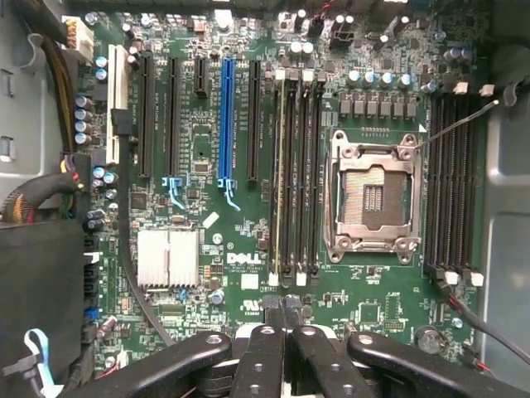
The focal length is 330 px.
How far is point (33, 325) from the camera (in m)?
0.177
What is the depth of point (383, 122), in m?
0.258
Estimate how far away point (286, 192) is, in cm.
25.5
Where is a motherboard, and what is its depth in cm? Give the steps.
Pixel: (287, 177)
Edges: (92, 189), (482, 178)
Size in the image = √((482 - 92)² + (189 - 178)²) = 390 px
Physical size ≈ 31.1 cm
Distance from the camera = focal length · physical size / size in the image = 330 · 31.1 / 390 = 26.3 cm
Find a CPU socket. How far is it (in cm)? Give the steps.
Pixel: (373, 190)
Edges: (371, 252), (373, 144)
Size in the image = √((373 - 371)² + (252 - 144)²) = 108 px
Physical size ≈ 8.5 cm
Distance from the camera = focal length · physical size / size in the image = 330 · 8.5 / 108 = 26.0 cm
